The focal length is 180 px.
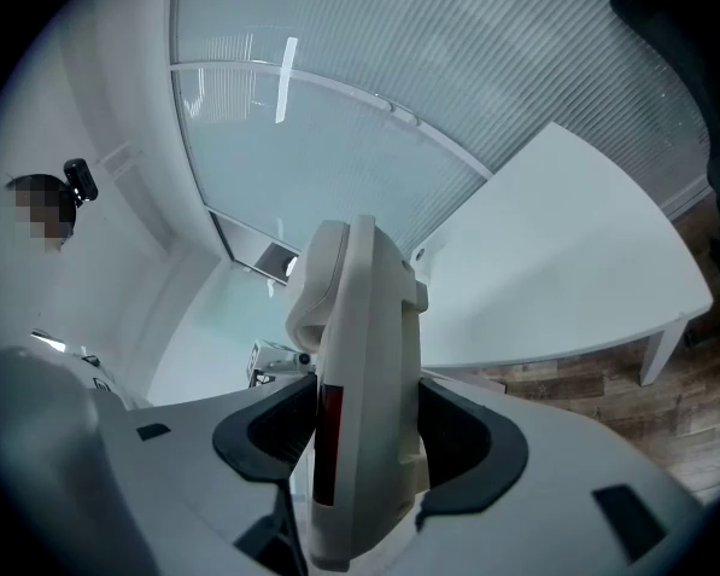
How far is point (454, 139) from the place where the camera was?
44.9cm

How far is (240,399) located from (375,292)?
0.270 ft

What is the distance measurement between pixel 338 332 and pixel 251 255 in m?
2.453

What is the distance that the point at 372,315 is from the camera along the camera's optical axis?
0.094 meters

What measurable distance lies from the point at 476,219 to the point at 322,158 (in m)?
0.642

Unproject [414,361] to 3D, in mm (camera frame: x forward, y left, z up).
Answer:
(103, -33, -45)

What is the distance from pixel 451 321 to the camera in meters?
0.419

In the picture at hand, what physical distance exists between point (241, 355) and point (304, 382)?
208.4 cm

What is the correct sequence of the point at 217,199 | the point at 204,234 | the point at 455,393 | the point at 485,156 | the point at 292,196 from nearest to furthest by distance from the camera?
the point at 455,393 → the point at 485,156 → the point at 292,196 → the point at 217,199 → the point at 204,234

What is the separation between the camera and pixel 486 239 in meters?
0.404

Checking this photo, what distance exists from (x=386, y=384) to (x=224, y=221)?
207.8 cm

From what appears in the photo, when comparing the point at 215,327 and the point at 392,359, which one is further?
the point at 215,327

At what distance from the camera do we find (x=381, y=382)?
8.4 cm

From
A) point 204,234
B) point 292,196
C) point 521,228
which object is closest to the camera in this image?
point 521,228

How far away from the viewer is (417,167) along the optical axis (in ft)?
1.895

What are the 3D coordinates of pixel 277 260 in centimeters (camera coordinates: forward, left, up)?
(220.2, 104.4, 35.1)

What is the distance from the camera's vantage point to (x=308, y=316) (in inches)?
4.35

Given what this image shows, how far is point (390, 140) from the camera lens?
0.530 meters

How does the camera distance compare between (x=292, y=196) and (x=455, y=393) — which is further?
(x=292, y=196)

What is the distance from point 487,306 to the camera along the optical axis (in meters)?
0.329

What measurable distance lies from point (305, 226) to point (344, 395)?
1.114 metres

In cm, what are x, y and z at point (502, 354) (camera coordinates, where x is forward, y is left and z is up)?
(24.9, -23.9, -11.3)

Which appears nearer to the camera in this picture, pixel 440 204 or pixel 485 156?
pixel 485 156
